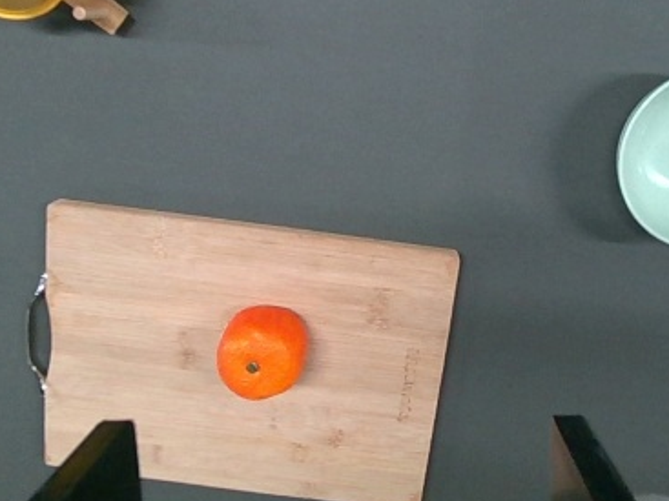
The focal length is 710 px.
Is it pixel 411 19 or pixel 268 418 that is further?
pixel 268 418

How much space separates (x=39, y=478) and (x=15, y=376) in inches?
3.93

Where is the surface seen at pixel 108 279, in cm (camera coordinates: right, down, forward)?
(-18.4, 2.3, 59.7)

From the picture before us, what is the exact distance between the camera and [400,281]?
0.57 meters

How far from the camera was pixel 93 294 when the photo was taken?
60.3 cm

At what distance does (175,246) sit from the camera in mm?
584

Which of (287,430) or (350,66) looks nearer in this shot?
(350,66)

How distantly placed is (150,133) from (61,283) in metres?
0.15

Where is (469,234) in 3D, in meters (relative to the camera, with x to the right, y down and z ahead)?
(0.110, -0.014, 0.570)

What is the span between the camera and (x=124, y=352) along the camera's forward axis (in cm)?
61.6

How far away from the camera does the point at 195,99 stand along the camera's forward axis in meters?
0.56

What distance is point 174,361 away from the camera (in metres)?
0.61

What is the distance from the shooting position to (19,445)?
66.2 cm

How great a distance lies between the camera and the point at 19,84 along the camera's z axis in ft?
1.86

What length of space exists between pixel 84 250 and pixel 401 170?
265 mm

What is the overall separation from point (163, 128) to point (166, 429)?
0.26 metres

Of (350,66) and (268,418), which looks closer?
(350,66)
